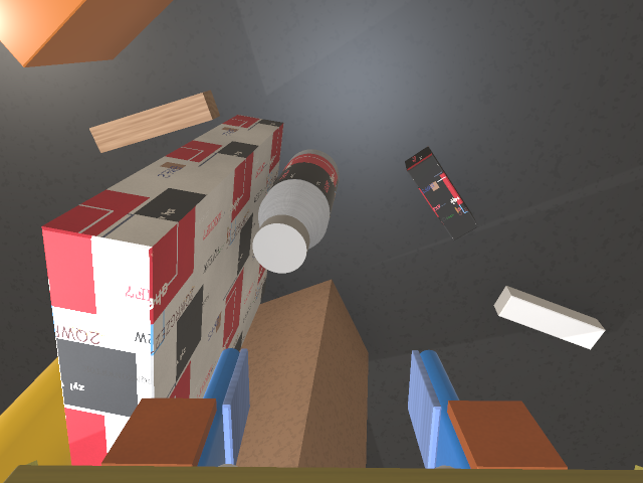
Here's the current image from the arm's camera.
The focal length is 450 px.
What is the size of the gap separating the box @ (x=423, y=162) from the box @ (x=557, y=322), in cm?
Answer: ~7.6 centimeters
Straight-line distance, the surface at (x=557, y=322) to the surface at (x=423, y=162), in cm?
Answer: ~18.7 centimeters
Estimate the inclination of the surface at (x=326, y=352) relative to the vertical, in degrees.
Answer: ~0 degrees
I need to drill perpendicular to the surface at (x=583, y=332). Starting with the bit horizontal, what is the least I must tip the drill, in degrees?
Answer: ~90 degrees
